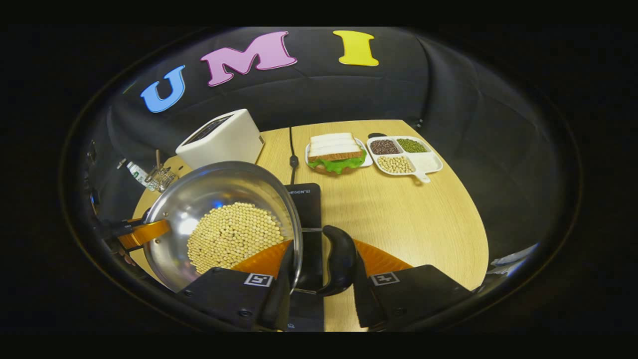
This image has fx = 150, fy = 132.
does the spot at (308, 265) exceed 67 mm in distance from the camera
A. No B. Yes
B
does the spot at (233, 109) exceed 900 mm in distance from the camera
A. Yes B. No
B
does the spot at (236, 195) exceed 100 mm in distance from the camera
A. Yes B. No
A
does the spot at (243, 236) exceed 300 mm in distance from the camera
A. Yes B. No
B
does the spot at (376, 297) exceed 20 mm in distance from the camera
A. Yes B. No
A
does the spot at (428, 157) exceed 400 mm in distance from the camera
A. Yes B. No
B
